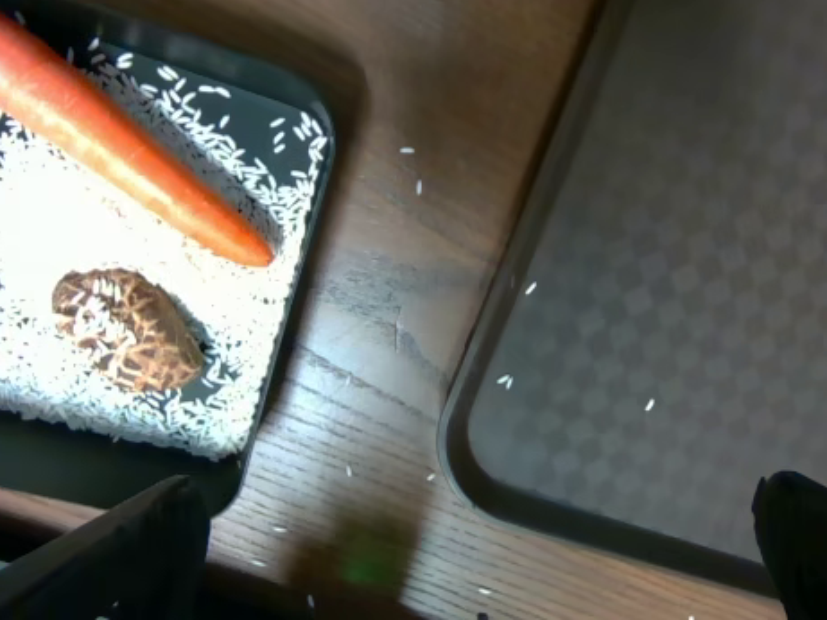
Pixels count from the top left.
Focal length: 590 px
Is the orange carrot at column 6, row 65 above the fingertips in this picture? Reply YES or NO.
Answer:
YES
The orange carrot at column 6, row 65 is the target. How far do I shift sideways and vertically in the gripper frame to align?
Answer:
left by 17.1 cm, up by 5.6 cm
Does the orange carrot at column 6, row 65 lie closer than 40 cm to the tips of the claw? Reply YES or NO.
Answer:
YES
